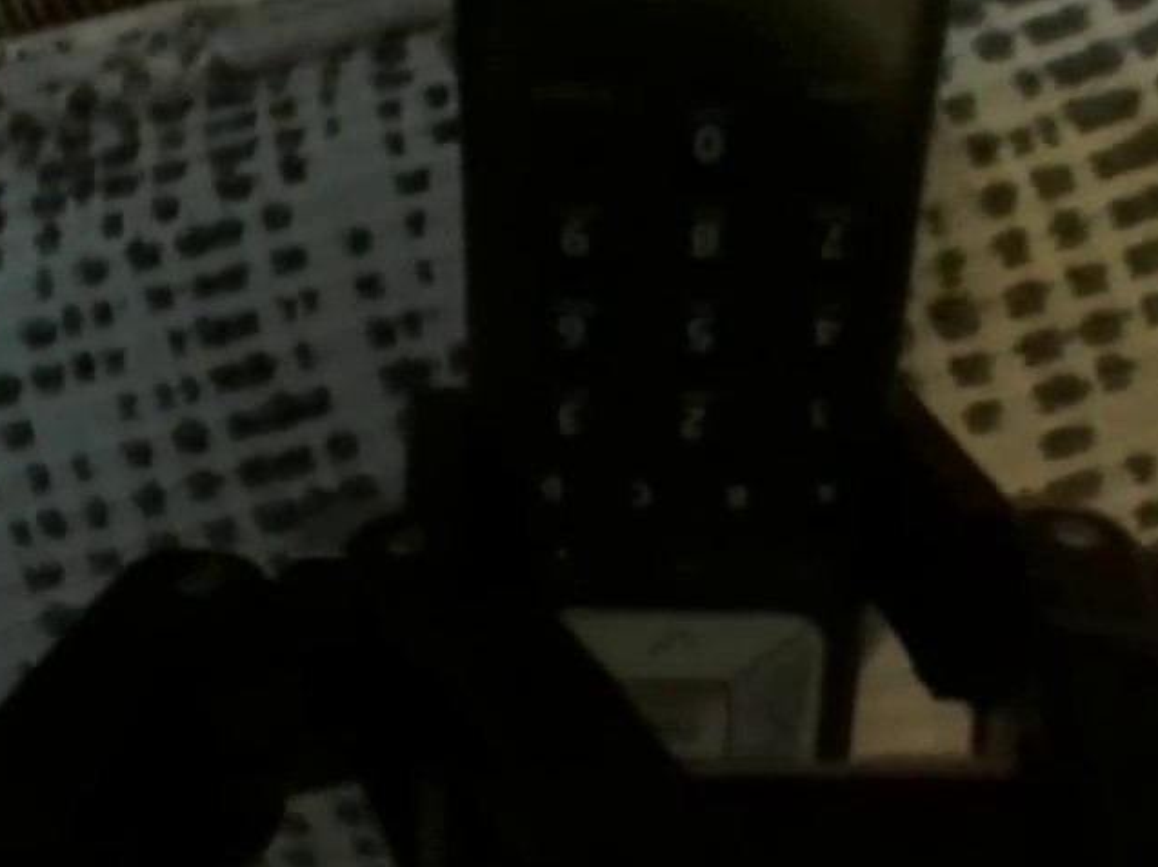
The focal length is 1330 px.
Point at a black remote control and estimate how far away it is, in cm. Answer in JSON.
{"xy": [700, 28], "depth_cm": 12.7}
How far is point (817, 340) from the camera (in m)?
0.14
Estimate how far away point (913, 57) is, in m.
0.13
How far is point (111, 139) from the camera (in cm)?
20.3
